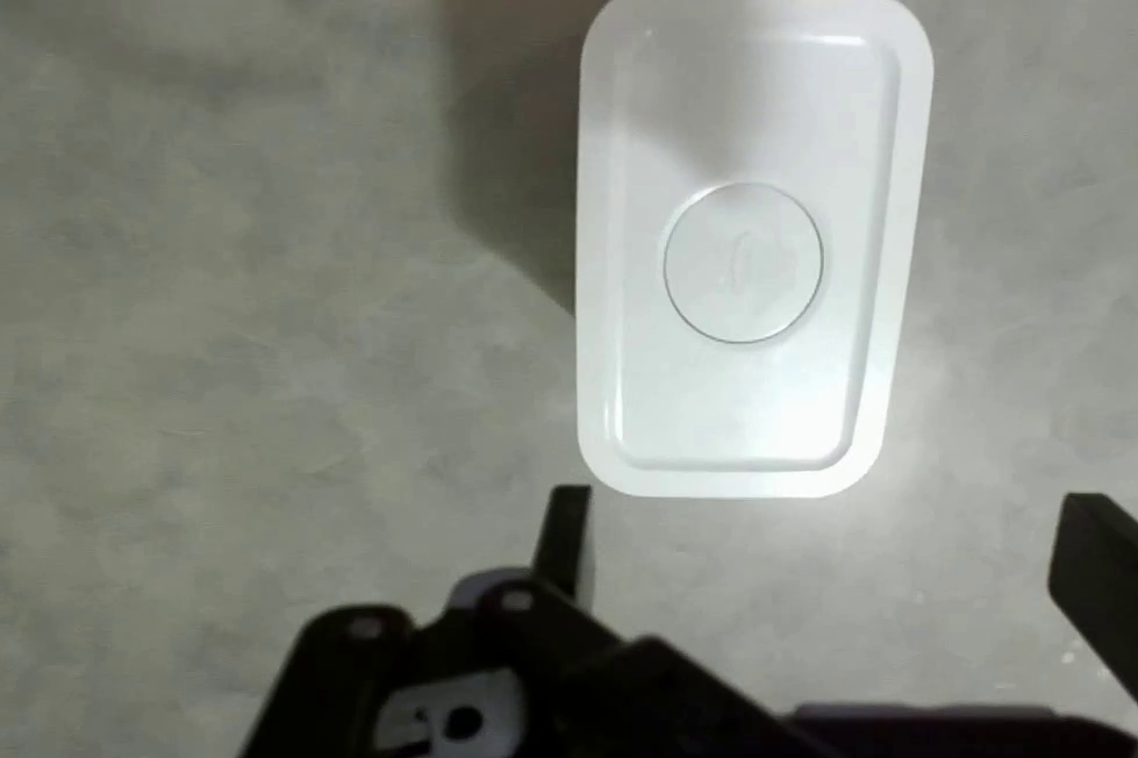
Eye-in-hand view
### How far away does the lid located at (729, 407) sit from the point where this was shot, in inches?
It's roughly 11.2 inches from the lens.

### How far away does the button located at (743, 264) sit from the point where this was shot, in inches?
It's roughly 10.7 inches from the lens.

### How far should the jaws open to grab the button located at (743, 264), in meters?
roughly 0.050 meters

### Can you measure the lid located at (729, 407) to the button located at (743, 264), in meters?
It's about 0.047 meters.

